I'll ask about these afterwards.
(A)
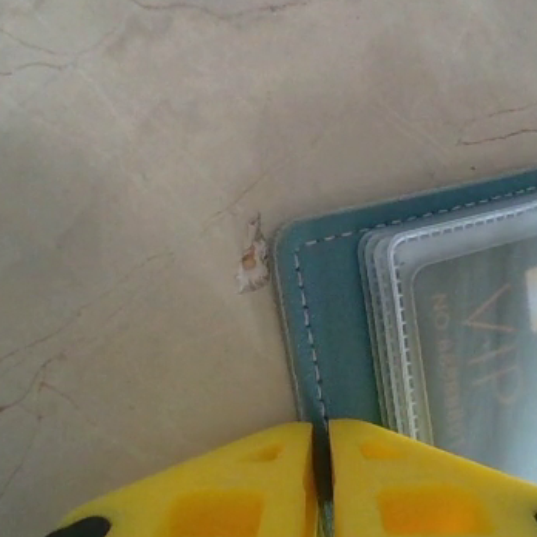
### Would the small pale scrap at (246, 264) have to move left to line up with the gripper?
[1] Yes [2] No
[2] No

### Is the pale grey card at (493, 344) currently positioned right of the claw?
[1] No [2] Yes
[2] Yes

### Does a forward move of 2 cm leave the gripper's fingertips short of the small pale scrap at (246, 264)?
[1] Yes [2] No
[2] No

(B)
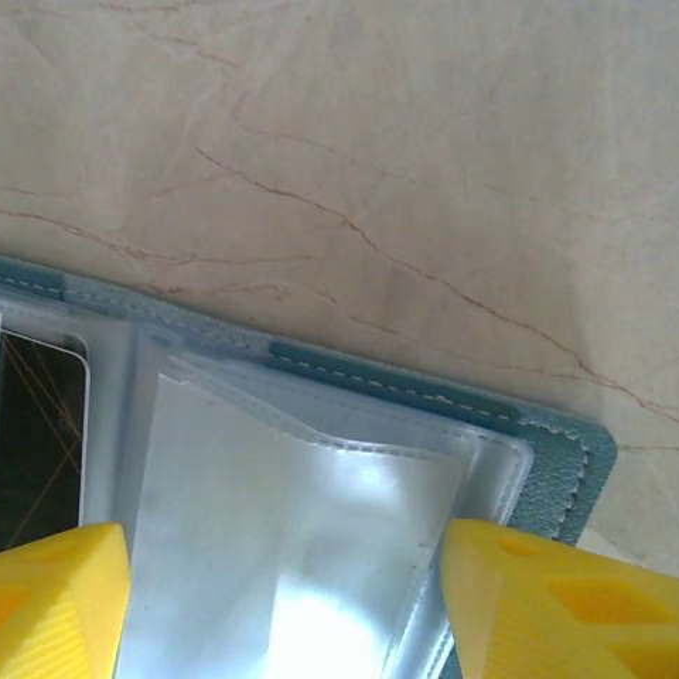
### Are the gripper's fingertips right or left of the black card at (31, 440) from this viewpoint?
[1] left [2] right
[2] right

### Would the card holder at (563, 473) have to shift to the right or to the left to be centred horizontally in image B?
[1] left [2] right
[1] left

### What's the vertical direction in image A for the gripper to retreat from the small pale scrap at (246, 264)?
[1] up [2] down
[2] down

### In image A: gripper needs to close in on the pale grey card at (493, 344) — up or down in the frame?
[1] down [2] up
[2] up

